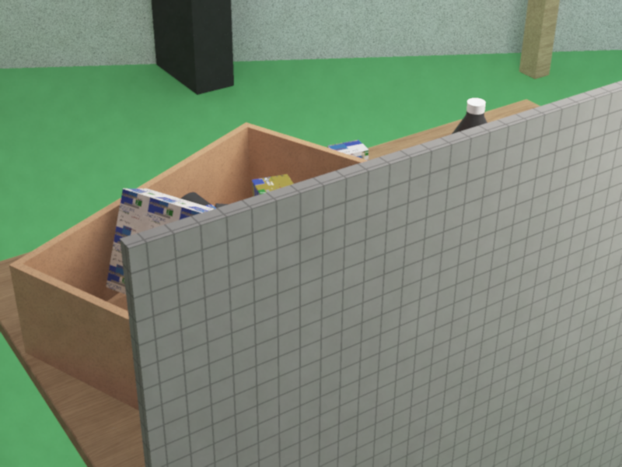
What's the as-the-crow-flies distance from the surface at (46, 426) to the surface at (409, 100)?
250 centimetres.
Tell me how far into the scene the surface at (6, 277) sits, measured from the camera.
179 centimetres.
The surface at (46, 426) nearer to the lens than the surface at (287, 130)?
Yes.
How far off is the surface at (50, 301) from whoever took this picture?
150 centimetres.
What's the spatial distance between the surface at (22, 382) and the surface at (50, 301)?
156 centimetres.
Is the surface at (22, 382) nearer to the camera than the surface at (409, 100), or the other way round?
The surface at (22, 382).
